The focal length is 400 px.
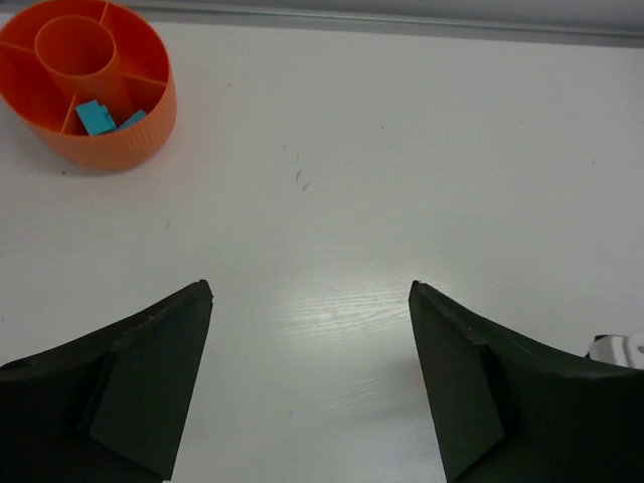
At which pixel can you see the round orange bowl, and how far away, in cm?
(89, 81), 34.0 cm

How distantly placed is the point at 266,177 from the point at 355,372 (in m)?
0.251

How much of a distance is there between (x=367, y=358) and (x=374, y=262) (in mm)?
114

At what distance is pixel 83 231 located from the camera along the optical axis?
414mm

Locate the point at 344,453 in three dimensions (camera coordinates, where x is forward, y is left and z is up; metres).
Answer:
(0.422, -0.020, -0.227)

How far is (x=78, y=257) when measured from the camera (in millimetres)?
407

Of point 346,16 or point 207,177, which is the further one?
point 346,16

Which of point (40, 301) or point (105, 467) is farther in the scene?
point (40, 301)

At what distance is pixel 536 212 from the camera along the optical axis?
1.837ft

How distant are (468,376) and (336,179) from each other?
1.392 ft

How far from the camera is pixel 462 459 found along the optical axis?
0.310ft

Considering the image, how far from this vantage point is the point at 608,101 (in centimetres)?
65.3

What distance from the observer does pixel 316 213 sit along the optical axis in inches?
18.94

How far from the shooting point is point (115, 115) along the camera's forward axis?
39.2 cm

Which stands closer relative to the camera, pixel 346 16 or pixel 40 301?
pixel 40 301

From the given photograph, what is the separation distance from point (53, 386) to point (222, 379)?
1.220 ft

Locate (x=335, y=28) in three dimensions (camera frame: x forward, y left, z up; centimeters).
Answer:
(55.6, -1.4, 30.3)

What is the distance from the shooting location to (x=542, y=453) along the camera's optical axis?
0.063 m
